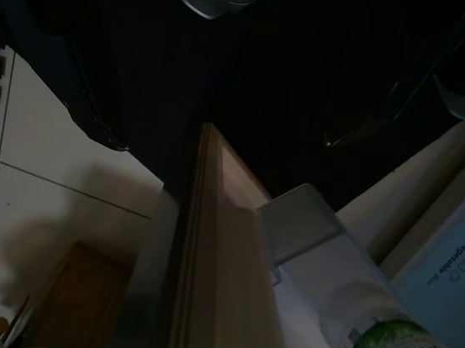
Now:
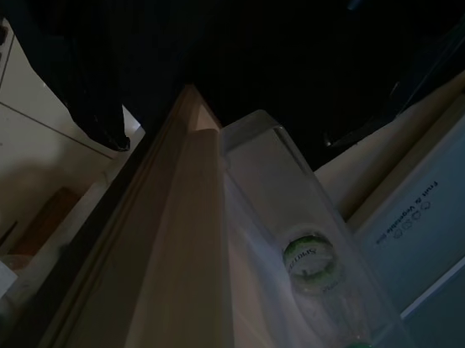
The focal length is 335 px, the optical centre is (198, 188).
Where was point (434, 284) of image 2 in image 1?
out of view
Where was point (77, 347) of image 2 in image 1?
on the gripper
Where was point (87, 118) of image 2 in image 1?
on the gripper
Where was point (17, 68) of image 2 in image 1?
[15, 126]
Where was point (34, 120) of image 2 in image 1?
[39, 177]
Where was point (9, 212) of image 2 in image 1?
[25, 269]
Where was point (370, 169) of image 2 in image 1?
[411, 196]
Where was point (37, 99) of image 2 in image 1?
[40, 156]
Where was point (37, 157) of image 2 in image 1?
[46, 213]
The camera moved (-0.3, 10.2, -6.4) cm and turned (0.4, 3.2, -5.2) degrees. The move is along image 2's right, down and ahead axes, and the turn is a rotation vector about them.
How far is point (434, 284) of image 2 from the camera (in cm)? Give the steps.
In image 1: out of view, so can't triangulate
Depth: about 58.4 cm
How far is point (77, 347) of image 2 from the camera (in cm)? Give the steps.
In image 1: it moves with the camera, so can't triangulate
Depth: about 7.2 cm
